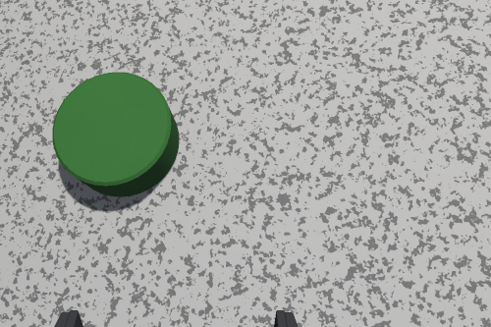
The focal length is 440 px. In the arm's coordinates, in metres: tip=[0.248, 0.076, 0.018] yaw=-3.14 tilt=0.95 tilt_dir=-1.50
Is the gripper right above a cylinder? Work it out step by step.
Cylinder: pixel (116, 135)
Where the gripper would land if lowered vertically: (201, 318)
Gap right in the image ≈ -0.031 m
Gap up in the image ≈ 0.067 m
Image right, in the arm's axes = (cos(yaw), sin(yaw)) = (cos(-3.14), sin(-3.14)) = (-1.000, -0.002)
Image up, in the arm's axes = (-sin(yaw), cos(yaw)) = (0.002, -1.000)
Move = gap right × image right + gap up × image up = -0.031 × (-1.000, -0.002) + 0.067 × (0.002, -1.000) = (0.031, -0.067) m
Goal = tip + move = (0.248, 0.076) + (0.031, -0.067) = (0.279, 0.009) m
Length of the move = √(0.031² + (-0.067)²) = 0.074 m
Lined up (within 0.02 m)? 0.074 ≥ 0.02, so no
